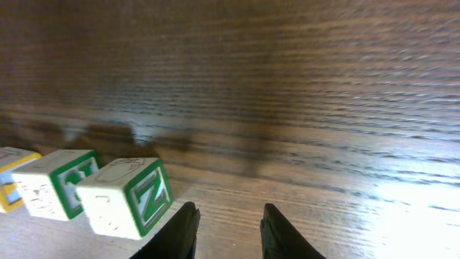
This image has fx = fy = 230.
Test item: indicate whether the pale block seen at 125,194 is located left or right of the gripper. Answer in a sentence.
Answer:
I'm going with left.
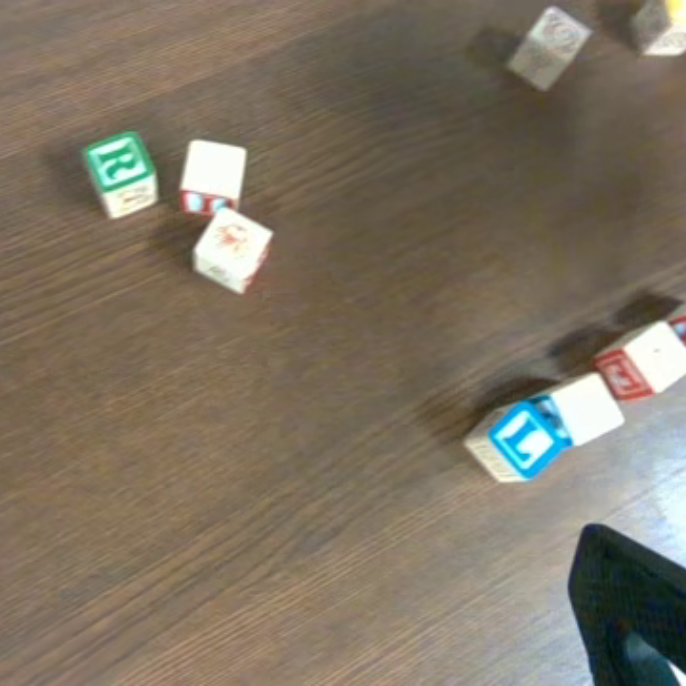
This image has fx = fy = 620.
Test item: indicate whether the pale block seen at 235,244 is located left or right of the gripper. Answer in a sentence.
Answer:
I'm going with left.
